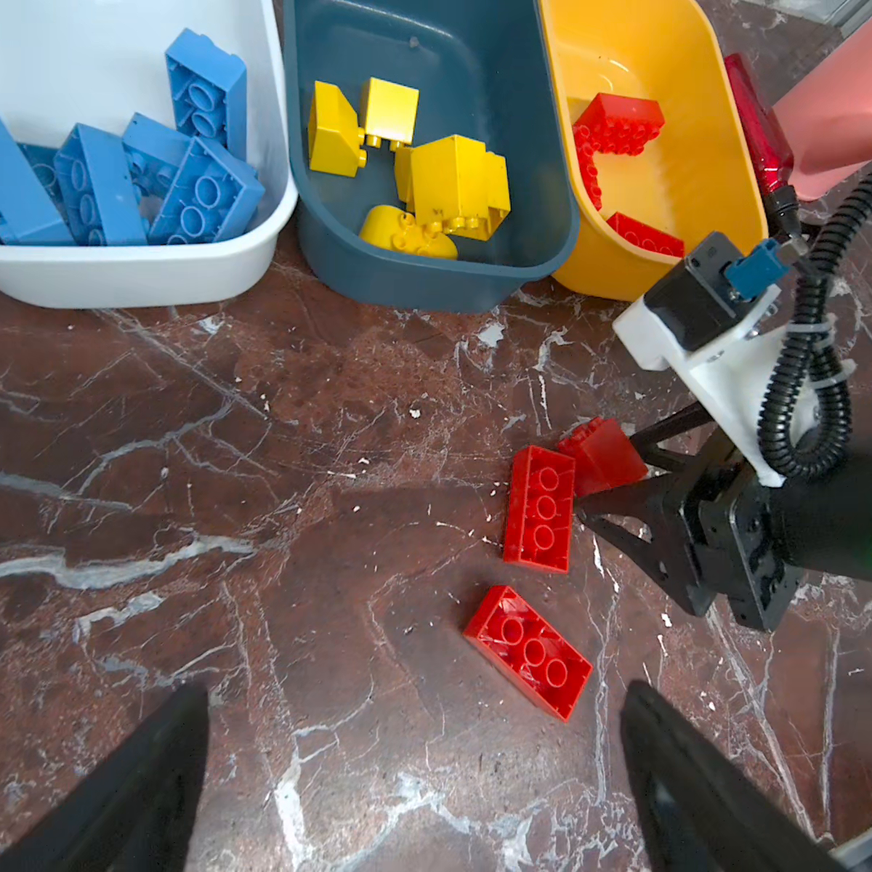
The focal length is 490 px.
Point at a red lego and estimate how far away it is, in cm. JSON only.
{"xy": [511, 634], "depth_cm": 26.0}
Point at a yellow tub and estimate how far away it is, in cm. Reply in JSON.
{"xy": [636, 49], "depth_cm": 41.4}
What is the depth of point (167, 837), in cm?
8.1
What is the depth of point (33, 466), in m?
0.23
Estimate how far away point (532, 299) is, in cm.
34.3
